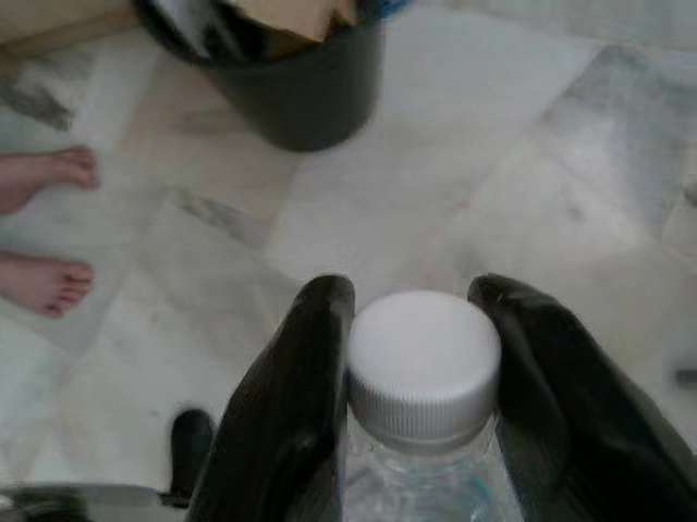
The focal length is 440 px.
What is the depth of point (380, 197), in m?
0.701
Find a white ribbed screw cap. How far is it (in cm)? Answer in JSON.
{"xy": [424, 371], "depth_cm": 7.1}
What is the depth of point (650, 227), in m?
0.652
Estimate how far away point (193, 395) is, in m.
0.687
